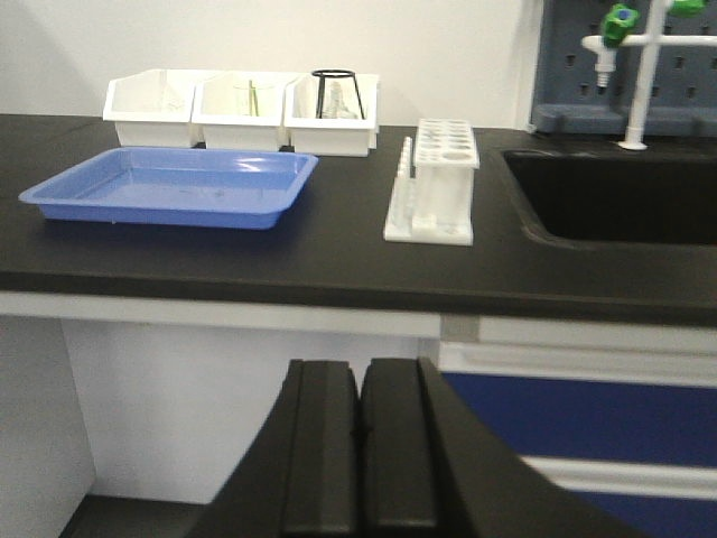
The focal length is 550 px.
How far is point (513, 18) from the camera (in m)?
1.107
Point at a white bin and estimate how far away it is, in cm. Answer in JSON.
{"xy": [160, 103], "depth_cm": 112.8}
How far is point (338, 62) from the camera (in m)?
1.169
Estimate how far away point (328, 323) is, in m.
0.557
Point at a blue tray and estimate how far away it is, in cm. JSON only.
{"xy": [142, 185], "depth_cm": 81.0}
